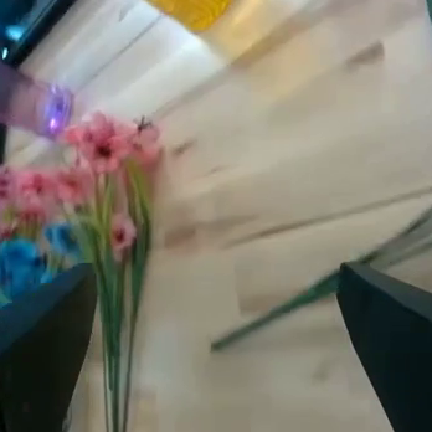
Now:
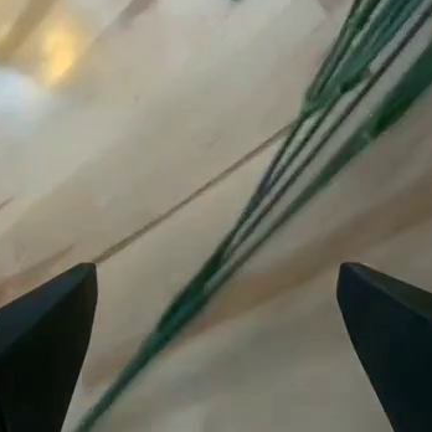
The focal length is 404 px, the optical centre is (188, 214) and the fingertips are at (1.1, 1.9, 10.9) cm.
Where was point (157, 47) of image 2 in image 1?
[371, 93]
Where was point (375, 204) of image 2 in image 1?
out of view
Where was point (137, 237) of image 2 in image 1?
[309, 224]
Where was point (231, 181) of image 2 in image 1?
[399, 207]
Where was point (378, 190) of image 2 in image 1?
out of view
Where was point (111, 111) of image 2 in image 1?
[320, 128]
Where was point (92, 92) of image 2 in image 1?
[310, 109]
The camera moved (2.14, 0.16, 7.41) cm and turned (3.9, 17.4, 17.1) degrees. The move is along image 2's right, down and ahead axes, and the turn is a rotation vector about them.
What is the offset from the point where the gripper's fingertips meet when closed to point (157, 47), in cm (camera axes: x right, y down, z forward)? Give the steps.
Match in image 1: (371, 93)
Lens distortion: small
Without the rotation = (371, 93) rotated by (-3.9, -17.4, -17.1) degrees = (202, 103)
Parallax in y = 103 - 47 = 56 px
Pixels from centre = 103 - 214 = -111 px
Depth = (focal length * move down - pixels from centre * move ahead) / parallax = (404 * 0.16 - (-111) * 7.41) / 56 = (64.64 - (-822.51)) / 56 = 887.15 / 56 = 15.8 cm
Right of the camera = (x - centre x) * depth / focal length = (157 - 188) * 15.8 / 404 = -1.2 cm
Down from the camera = (y - centre y) * depth / focal length = (47 - 214) * 15.8 / 404 = -6.5 cm
From the fingertips = (right, down, depth) - fingertips = (-1.2, -6.5, 15.8) - (1.1, 1.9, 10.9) = (-2.3, -8.4, 4.9) cm
Between the fingers? no
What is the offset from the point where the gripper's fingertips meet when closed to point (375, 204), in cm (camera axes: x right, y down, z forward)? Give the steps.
Match in image 1: out of view, so can't triangulate
Depth: about 11.7 cm
Right of the camera = (x - centre x) * depth / focal length = (375 - 188) * 11.7 / 404 = 5.4 cm
Down from the camera = (y - centre y) * depth / focal length = (204 - 214) * 11.7 / 404 = -0.3 cm
From the fingertips = (right, down, depth) - fingertips = (5.4, -0.3, 11.7) - (1.1, 1.9, 10.9) = (4.3, -2.2, 0.8) cm
Between the fingers? maybe
